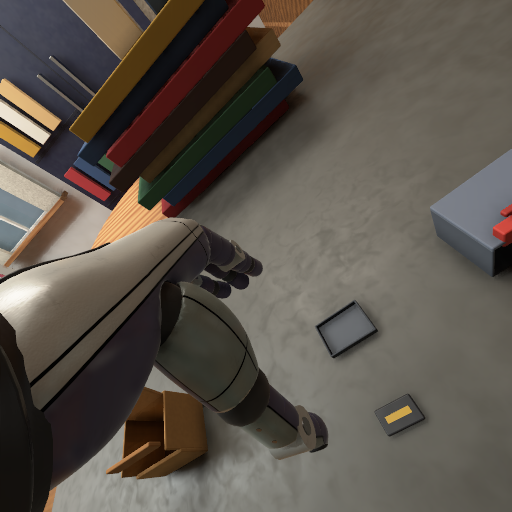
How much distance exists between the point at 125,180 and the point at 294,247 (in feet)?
1.767

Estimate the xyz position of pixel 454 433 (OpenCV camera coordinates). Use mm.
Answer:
(192, 172, 250)

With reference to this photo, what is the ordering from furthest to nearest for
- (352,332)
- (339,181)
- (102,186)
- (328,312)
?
(102,186)
(339,181)
(328,312)
(352,332)

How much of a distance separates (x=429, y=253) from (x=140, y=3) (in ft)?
8.270

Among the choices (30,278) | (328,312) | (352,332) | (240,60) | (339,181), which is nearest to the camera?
(30,278)

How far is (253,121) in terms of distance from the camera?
724 millimetres

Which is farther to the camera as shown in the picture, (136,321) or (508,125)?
(508,125)

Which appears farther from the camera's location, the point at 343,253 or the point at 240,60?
the point at 240,60

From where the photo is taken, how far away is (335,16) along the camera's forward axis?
873 millimetres

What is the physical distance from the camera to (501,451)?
22.8cm

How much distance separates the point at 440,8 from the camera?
1.841 ft

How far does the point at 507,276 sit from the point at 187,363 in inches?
14.08

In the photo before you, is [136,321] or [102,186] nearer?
[136,321]

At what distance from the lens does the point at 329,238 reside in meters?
0.451

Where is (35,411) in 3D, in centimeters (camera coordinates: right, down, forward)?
(-3.7, 2.6, 4.4)

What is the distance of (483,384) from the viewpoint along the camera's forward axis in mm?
254

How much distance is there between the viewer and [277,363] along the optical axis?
39.8 cm

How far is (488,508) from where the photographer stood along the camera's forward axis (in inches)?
8.56

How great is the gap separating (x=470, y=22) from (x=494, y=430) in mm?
679

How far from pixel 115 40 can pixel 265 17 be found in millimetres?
1420

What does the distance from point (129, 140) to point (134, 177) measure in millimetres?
100

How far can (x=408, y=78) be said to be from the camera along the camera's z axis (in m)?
0.519

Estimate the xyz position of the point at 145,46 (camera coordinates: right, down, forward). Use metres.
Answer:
(-0.240, -0.455, 0.561)
